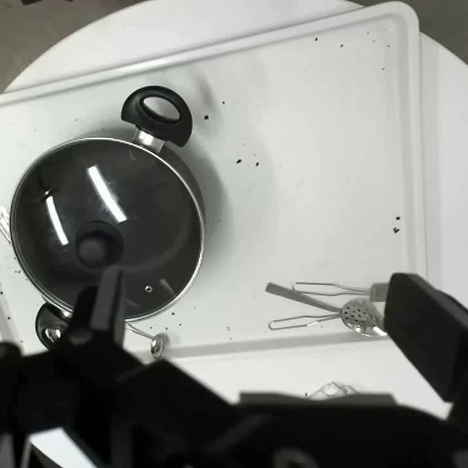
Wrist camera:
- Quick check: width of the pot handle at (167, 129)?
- ~5.3 cm
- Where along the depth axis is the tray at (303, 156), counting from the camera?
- ~62.2 cm
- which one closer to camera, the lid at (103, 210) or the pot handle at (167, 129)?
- the pot handle
